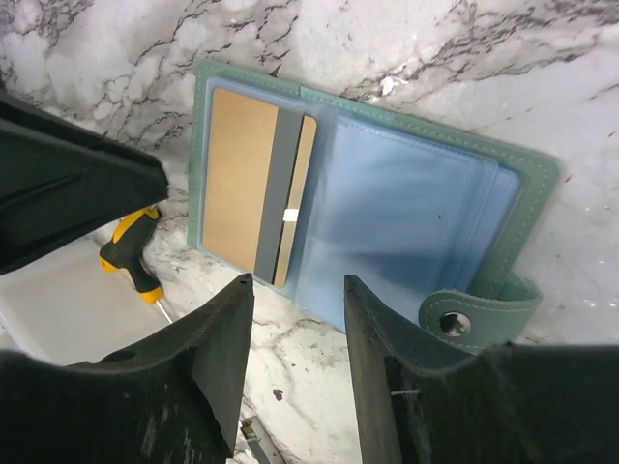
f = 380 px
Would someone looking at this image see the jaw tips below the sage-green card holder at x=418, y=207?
Yes.
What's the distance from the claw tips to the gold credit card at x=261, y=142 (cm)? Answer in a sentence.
Distance from the claw tips to the gold credit card at x=261, y=142 is estimated at 6.5 centimetres.
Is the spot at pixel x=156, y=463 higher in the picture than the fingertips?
No.
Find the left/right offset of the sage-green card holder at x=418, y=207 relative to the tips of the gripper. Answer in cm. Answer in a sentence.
To be in line with the sage-green card holder at x=418, y=207, the fingertips should slide 4.5 centimetres right.
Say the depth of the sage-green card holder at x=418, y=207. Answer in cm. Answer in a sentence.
From the lens, the sage-green card holder at x=418, y=207 is about 14.0 centimetres away.
